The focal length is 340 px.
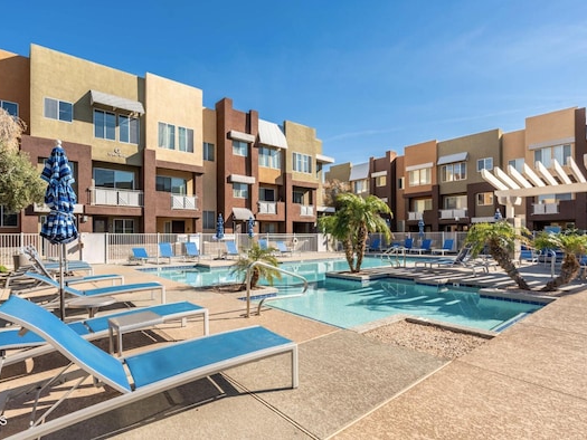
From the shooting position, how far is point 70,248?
17265 millimetres

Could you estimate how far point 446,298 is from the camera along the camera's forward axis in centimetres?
978

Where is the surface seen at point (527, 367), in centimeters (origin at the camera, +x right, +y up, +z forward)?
(257, -163, 372)

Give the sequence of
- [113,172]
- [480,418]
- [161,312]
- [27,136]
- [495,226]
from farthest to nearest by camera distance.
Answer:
[113,172], [27,136], [495,226], [161,312], [480,418]

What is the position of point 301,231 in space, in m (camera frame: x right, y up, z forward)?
(0.75, -1.16, 33.22)

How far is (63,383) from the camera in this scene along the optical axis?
3374mm

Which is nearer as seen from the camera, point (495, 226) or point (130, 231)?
point (495, 226)

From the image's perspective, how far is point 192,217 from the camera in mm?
23867

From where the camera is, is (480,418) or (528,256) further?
(528,256)

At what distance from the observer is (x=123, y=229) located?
22827 millimetres

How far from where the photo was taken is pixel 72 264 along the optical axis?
1209cm

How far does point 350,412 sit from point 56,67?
24209mm

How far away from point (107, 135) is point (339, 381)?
22.7 meters

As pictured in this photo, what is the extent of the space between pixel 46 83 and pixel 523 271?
85.1 feet

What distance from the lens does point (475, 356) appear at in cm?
405

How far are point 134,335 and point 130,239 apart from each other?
54.6ft

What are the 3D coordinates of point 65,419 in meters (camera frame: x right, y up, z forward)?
(-1.50, -1.32, 2.21)

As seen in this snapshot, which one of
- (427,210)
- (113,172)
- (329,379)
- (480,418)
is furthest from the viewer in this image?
(427,210)

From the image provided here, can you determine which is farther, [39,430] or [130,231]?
[130,231]

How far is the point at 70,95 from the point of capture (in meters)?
19.9

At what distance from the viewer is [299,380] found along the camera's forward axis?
11.3 ft

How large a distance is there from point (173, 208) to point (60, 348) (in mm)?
22045

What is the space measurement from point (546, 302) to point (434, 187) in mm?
28562
